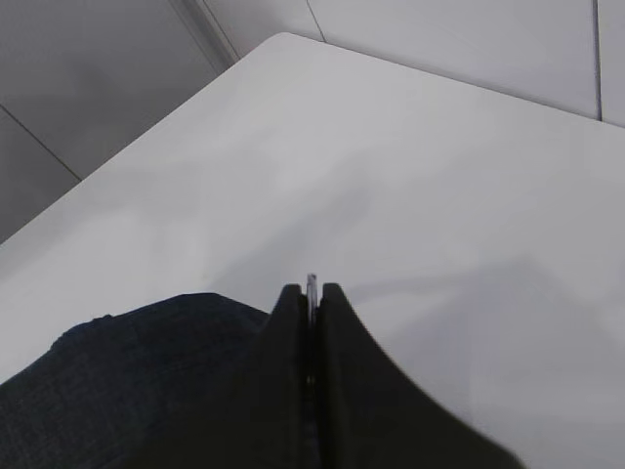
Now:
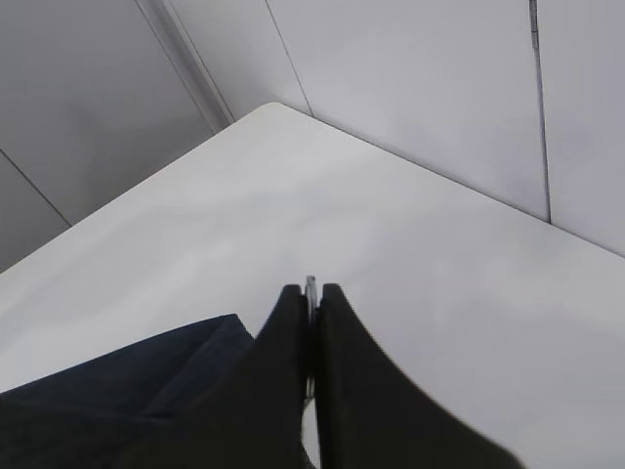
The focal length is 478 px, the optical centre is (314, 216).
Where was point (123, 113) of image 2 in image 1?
[125, 61]
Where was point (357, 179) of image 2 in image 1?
[377, 99]
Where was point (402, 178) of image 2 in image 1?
[427, 92]
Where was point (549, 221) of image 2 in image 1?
[599, 118]
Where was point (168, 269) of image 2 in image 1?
[182, 211]
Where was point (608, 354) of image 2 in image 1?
out of view
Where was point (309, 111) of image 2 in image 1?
[320, 37]
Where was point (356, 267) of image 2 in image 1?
[382, 190]
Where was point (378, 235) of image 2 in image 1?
[404, 155]
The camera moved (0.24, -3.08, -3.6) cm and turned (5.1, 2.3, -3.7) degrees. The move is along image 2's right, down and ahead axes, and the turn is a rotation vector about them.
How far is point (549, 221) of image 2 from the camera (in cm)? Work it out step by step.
Same point in image 1: (599, 118)
Lens distortion: small
Without the rotation = (599, 118) rotated by (-5.1, -2.3, 3.7) degrees = (574, 181)
Parallax in y = 181 - 221 = -40 px
Pixels from centre = 181 - 216 = -35 px
Depth = (focal length · move down - pixels from centre · move ahead) / parallax = (478 · (-3.08) - (-35) · (-3.6)) / (-40) = (-1472.24 - 126) / (-40) = -1598.24 / (-40) = 40.0 cm
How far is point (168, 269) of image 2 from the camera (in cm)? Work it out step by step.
Same point in image 1: (182, 211)
Lens distortion: small
Without the rotation = (182, 211) rotated by (-5.1, -2.3, 3.7) degrees = (160, 245)
Parallax in y = 245 - 269 = -24 px
Pixels from centre = 245 - 216 = 29 px
Depth = (focal length · move down - pixels from centre · move ahead) / parallax = (478 · (-3.08) - 29 · (-3.6)) / (-24) = (-1472.24 - (-104.4)) / (-24) = -1367.84 / (-24) = 57.0 cm
